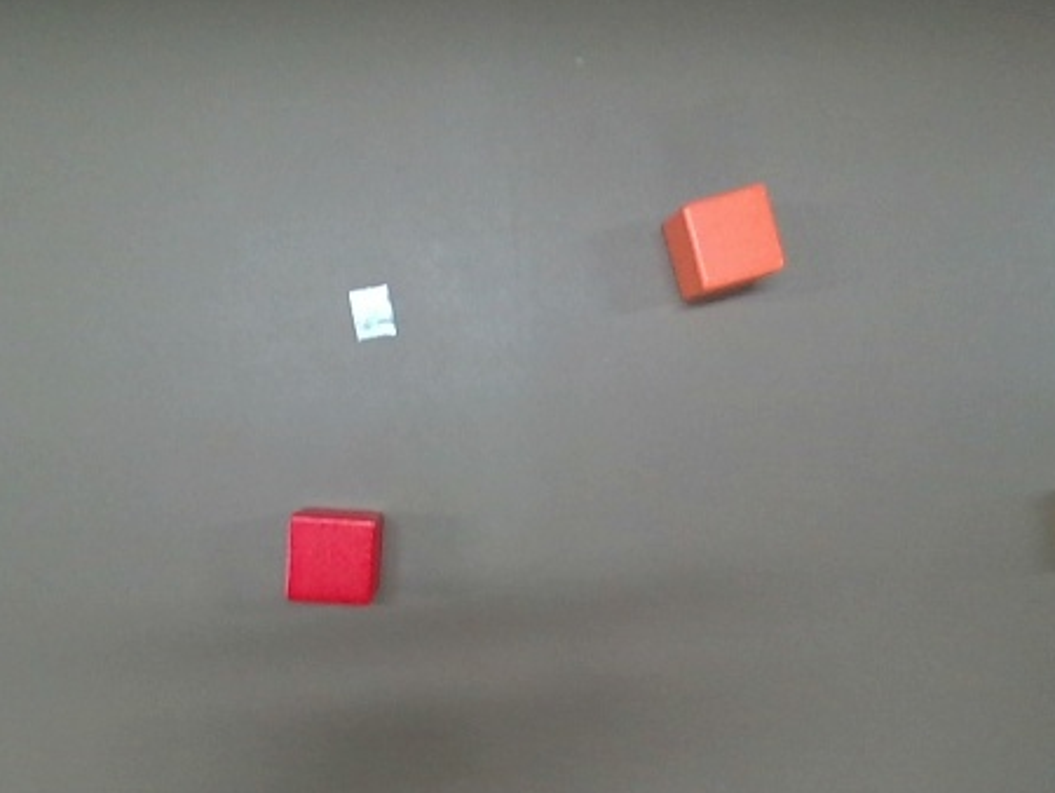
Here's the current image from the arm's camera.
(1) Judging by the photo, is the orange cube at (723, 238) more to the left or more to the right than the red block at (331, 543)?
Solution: right
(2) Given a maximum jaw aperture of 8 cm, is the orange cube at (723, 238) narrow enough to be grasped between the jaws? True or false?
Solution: true
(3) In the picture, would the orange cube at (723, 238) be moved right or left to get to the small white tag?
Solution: left
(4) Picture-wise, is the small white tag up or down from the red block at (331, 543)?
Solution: up
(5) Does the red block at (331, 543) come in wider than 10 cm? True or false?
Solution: false
